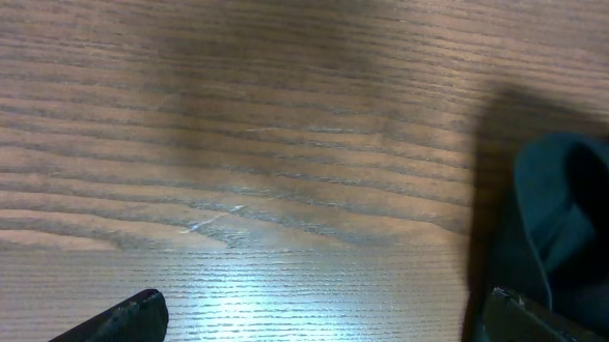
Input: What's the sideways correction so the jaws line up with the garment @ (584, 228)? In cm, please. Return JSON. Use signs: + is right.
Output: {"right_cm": 17.5}
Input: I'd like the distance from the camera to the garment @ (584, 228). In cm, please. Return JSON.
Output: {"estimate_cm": 22.6}
